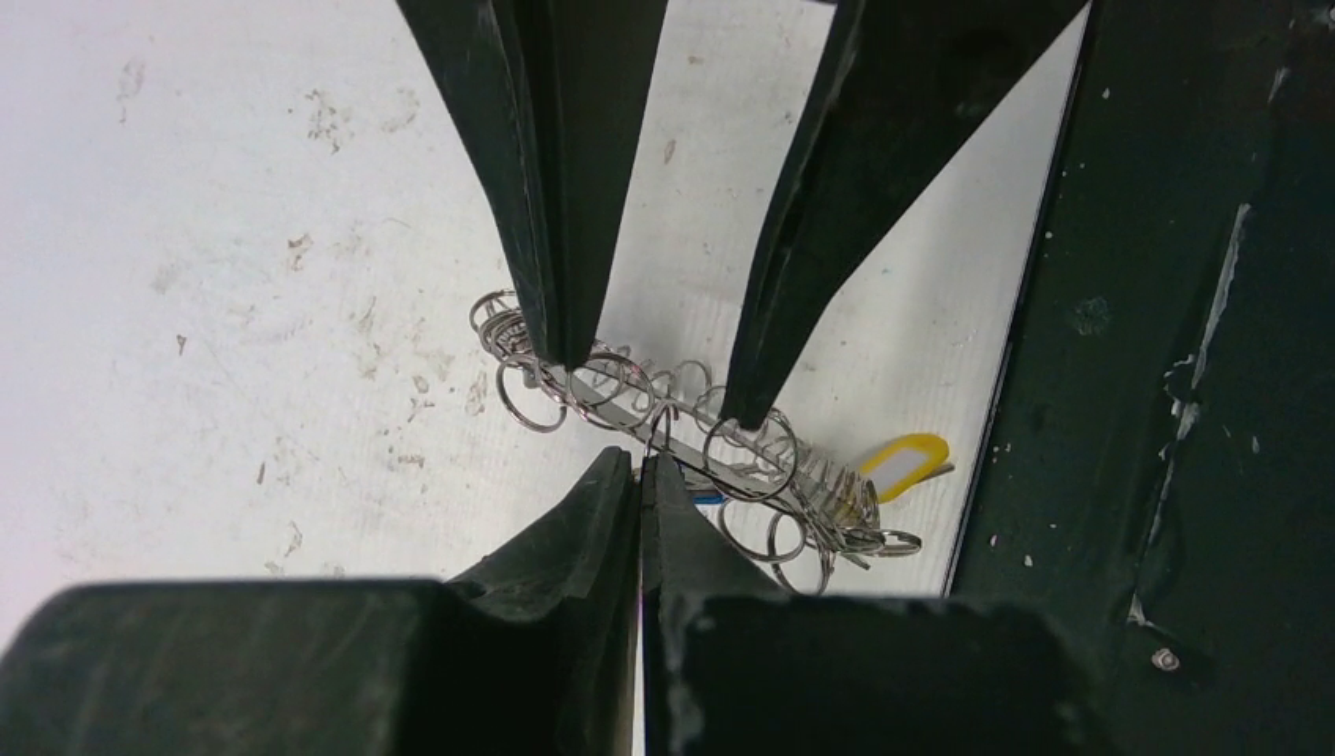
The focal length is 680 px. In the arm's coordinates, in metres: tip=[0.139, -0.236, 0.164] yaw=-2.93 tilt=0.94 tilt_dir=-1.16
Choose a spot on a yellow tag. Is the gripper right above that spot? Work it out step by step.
Yellow tag: pixel (910, 457)
Going straight down, the gripper lands at: (746, 435)
Offset right in the picture ≈ 0.068 m
Offset up in the picture ≈ -0.007 m
Picture right, in the arm's axes = (cos(yaw), sin(yaw)) = (cos(-2.93), sin(-2.93)) = (-0.978, -0.210)
Picture up, in the arm's axes = (-sin(yaw), cos(yaw)) = (0.210, -0.978)
Move = offset right × picture right + offset up × picture up = 0.068 × (-0.978, -0.210) + (-0.007) × (0.210, -0.978) = (-0.068, -0.007) m
Goal = tip + move = (0.139, -0.236) + (-0.068, -0.007) = (0.071, -0.243) m
Length of the move = √((-0.068)² + (-0.007)²) = 0.068 m
Lined up (within 0.02 m)? 0.068 ≥ 0.02, so no
